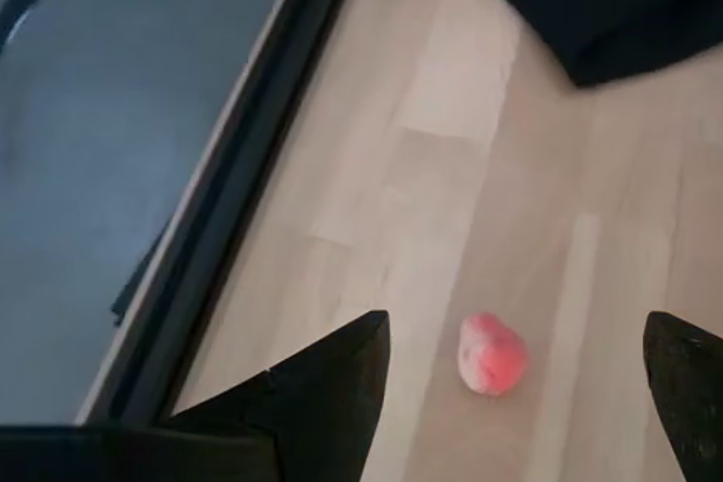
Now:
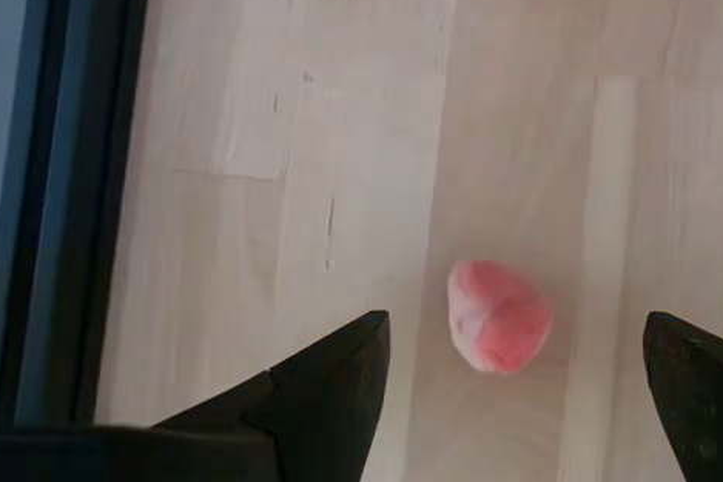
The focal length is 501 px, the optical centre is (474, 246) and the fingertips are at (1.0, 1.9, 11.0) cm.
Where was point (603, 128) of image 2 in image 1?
[577, 245]
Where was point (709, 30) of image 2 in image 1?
[651, 193]
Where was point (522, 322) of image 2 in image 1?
[511, 354]
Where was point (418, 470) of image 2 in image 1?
[417, 471]
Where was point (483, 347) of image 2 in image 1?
[481, 364]
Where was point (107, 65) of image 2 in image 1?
[260, 160]
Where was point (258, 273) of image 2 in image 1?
[325, 308]
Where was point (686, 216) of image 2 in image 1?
[628, 312]
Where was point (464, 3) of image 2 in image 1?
[496, 156]
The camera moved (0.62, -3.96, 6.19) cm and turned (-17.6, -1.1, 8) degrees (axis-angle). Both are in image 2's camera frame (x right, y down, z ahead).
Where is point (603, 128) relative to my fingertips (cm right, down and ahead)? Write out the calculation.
Match in image 1: (577, 245)
Lens distortion: small
Corrected for the turn = (577, 245) rotated by (17.6, 1.1, -8) degrees = (581, 70)
Disparity in y = 70 - 128 = -58 px
Pixels from centre = 70 - 246 = -176 px
Depth = (focal length * move down - pixels from centre * move ahead) / disparity = (501 * (-3.96) - (-176) * 6.19) / (-58) = (-1983.96 - (-1089.44)) / (-58) = -894.52 / (-58) = 15.4 cm
Right of the camera = (x - centre x) * depth / focal length = (603 - 474) * 15.4 / 501 = 4.0 cm
Down from the camera = (y - centre y) * depth / focal length = (128 - 246) * 15.4 / 501 = -3.6 cm
From the fingertips = (right, down, depth) - fingertips = (4.0, -3.6, 15.4) - (1.0, 1.9, 11.0) = (3.0, -5.5, 4.4) cm
Between the fingers? no
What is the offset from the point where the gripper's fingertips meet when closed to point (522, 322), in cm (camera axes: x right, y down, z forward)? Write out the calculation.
Match in image 1: (511, 354)
Lens distortion: small
Corrected for the turn = (511, 354) rotated by (17.6, 1.1, -8) degrees = (524, 192)
Disparity in y = 192 - 322 = -130 px
Pixels from centre = 192 - 246 = -54 px
Depth = (focal length * move down - pixels from centre * move ahead) / disparity = (501 * (-3.96) - (-54) * 6.19) / (-130) = (-1983.96 - (-334.26)) / (-130) = -1649.7 / (-130) = 12.7 cm
Right of the camera = (x - centre x) * depth / focal length = (522 - 474) * 12.7 / 501 = 1.2 cm
Down from the camera = (y - centre y) * depth / focal length = (322 - 246) * 12.7 / 501 = 1.9 cm
From the fingertips = (right, down, depth) - fingertips = (1.2, 1.9, 12.7) - (1.0, 1.9, 11.0) = (0.2, 0.0, 1.7) cm
Between the fingers? no
